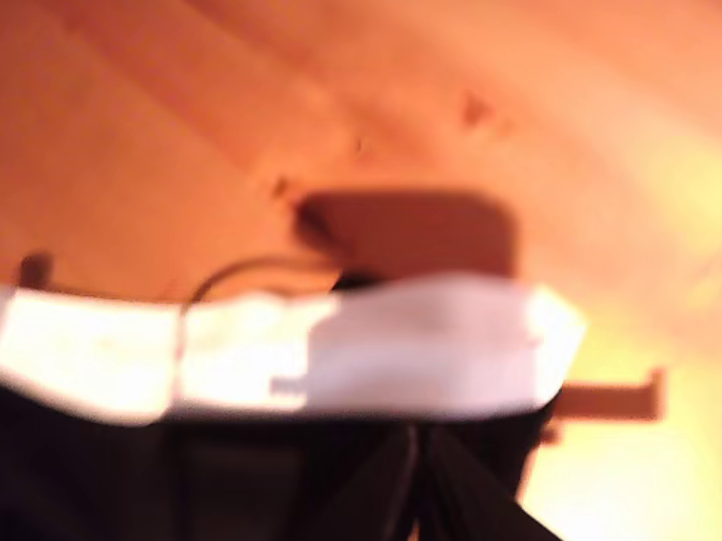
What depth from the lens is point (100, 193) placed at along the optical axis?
1.151 ft

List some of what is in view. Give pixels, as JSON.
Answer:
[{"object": "band", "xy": [267, 347]}, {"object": "black cloth", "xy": [77, 510]}]

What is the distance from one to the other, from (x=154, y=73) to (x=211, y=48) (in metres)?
0.032

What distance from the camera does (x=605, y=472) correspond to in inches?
10.68

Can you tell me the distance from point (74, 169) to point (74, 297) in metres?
0.066

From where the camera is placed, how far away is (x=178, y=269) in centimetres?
33.2

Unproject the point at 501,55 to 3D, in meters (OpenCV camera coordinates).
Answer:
(0.067, -0.102, 0.322)

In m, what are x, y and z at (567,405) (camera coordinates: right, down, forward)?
(0.088, 0.058, 0.280)

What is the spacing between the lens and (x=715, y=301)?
0.909 ft

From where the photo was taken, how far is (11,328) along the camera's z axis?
0.301 m

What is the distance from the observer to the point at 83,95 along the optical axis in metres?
0.367

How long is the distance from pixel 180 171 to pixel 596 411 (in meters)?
0.228

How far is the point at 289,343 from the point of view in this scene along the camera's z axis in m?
0.278

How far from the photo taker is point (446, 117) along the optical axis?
321 mm

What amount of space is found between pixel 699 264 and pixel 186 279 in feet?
0.766
